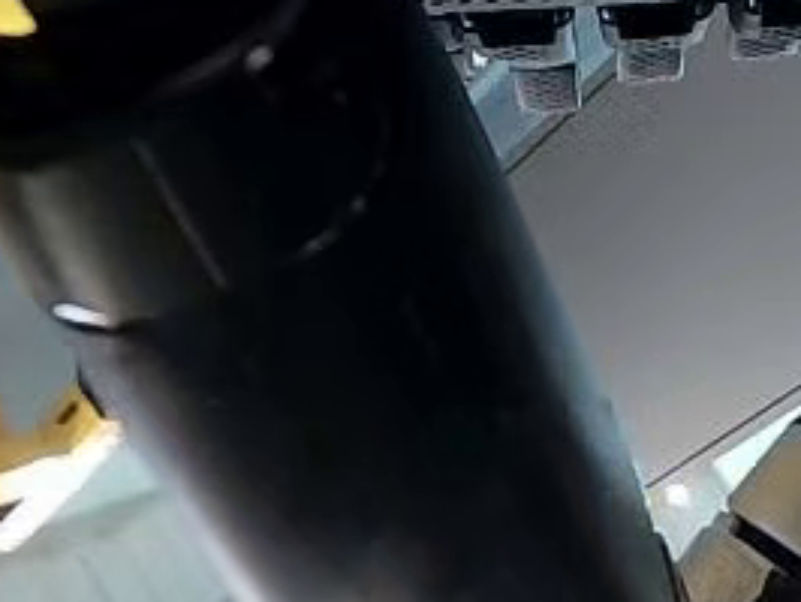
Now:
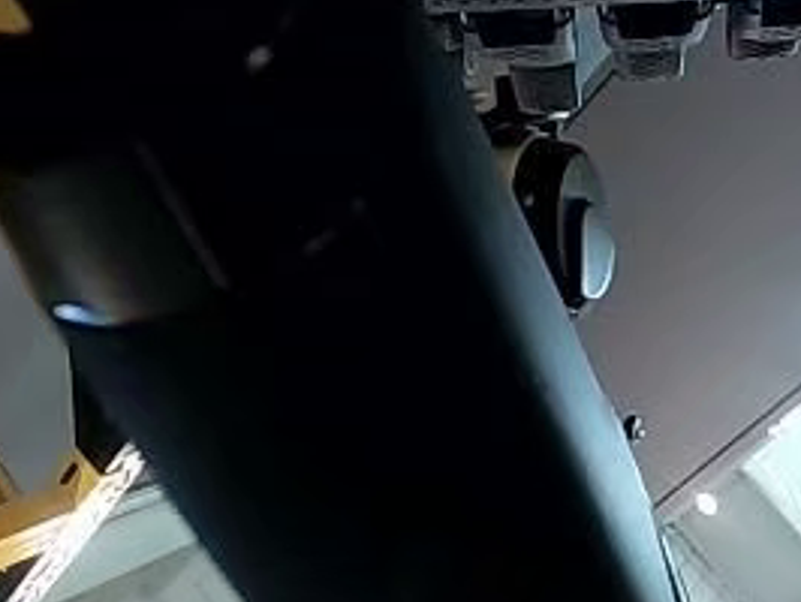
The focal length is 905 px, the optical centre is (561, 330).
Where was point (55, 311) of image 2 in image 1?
on the gripper
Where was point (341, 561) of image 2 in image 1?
on the gripper
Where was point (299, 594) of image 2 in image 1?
on the gripper
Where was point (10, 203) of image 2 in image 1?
on the gripper
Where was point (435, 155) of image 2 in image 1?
on the gripper
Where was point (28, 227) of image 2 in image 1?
on the gripper
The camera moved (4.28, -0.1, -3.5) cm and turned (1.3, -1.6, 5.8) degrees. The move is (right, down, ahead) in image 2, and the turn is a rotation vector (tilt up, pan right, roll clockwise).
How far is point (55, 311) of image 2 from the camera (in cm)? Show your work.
Match in image 1: it moves with the camera, so can't triangulate
Depth ≈ 5.1 cm
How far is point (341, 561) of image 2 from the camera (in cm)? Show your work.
Match in image 1: it moves with the camera, so can't triangulate
Depth ≈ 5.8 cm
